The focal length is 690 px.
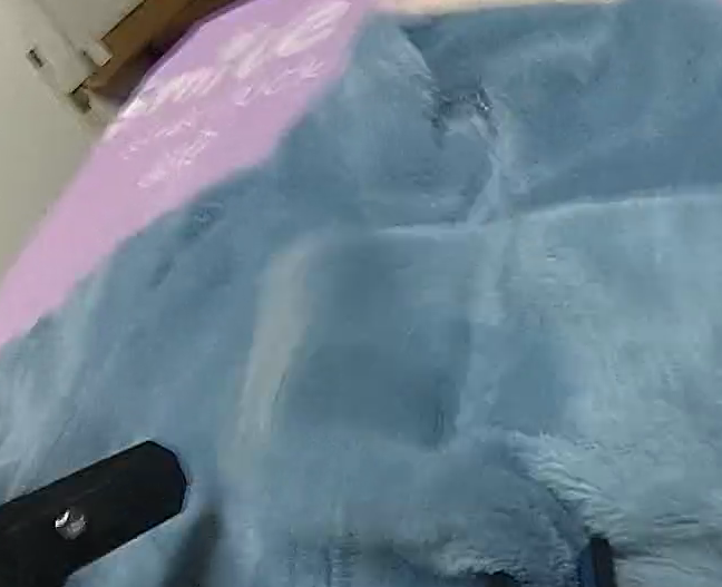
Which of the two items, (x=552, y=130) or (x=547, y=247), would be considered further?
(x=552, y=130)

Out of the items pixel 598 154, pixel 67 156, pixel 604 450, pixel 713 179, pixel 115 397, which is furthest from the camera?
pixel 67 156

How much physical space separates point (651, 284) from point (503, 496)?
0.06 metres

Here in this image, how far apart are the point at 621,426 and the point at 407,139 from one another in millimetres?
135

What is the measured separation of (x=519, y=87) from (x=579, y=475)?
0.14 meters

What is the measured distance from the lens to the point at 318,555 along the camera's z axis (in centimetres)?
14.0

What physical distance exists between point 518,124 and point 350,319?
0.281 ft

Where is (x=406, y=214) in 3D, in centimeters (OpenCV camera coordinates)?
(1.4, -2.5, 21.7)

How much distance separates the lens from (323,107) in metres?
0.26

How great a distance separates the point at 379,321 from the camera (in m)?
0.17

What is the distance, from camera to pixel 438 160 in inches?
8.72

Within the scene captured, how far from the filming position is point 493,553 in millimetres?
112

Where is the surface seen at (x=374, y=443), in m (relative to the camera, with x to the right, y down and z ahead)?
(0.003, 0.032, 0.146)

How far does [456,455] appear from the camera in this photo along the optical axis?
134 millimetres

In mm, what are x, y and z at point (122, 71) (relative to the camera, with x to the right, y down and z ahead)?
(-513, -460, 1313)

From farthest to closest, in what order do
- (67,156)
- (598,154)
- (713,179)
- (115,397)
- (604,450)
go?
(67,156)
(115,397)
(598,154)
(713,179)
(604,450)

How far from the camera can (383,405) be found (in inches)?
6.02

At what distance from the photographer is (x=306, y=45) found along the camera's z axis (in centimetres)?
43.4

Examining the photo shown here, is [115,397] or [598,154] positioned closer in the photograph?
[598,154]

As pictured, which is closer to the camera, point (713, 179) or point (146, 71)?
point (713, 179)

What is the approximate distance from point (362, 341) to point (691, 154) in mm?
102

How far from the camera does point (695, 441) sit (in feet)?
0.38

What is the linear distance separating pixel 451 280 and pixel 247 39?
410mm
